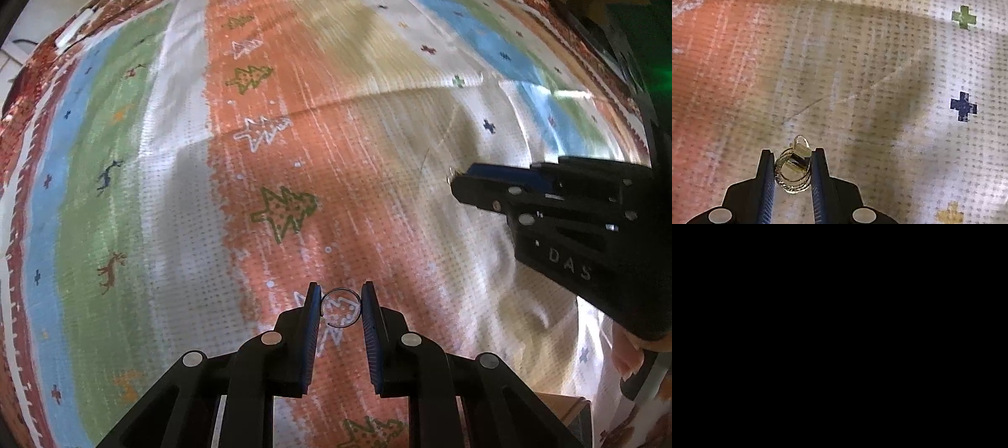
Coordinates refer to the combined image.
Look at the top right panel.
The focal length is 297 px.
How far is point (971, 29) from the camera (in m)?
0.152
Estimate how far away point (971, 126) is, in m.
0.133
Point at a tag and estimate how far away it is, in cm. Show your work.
Position in the image: (793, 172)
Edges: (791, 194), (794, 140)
Size in the image = sqrt((794 - 791)^2 + (194 - 140)^2) = 54 px
Physical size: about 2.4 cm
Depth = focal length * physical size / size in the image = 297 * 2.4 / 54 = 13.2 cm
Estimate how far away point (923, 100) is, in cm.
14.2
